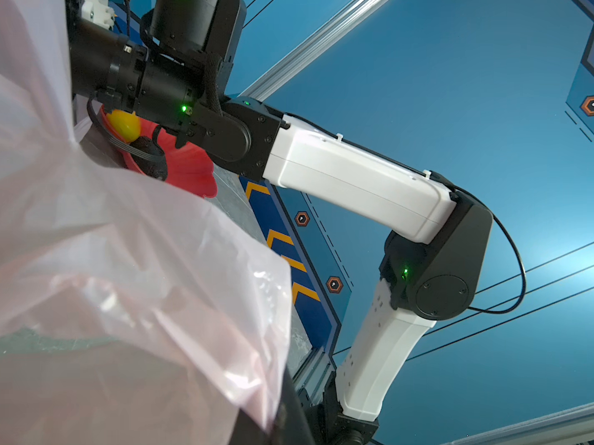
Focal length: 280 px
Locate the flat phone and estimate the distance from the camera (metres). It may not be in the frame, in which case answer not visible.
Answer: not visible
